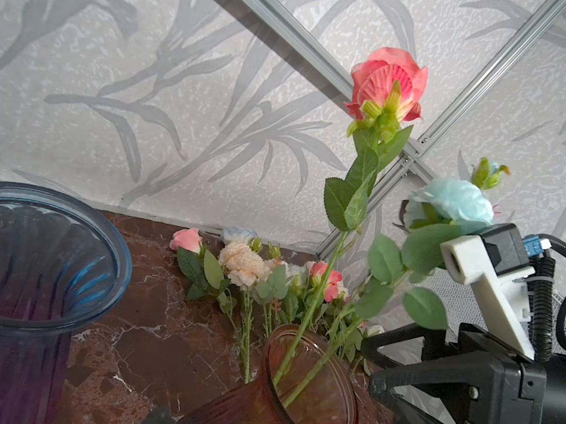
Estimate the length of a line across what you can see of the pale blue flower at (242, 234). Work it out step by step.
Actual span ~ 7.8 cm
Edges: (222, 236), (257, 234)
Span in pixels = sqrt((257 - 222)**2 + (236 - 234)**2) = 35 px
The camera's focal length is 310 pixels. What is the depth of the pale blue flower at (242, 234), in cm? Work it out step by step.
Distance from the camera = focal length * actual span / span in pixels = 310 * 7.8 / 35 = 69.1 cm
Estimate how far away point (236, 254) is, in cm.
58.3
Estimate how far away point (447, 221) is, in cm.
25.8
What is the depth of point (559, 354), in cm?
22.4
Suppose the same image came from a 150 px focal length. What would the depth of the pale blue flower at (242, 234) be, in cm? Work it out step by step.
Distance from the camera = focal length * actual span / span in pixels = 150 * 7.8 / 35 = 33.4 cm
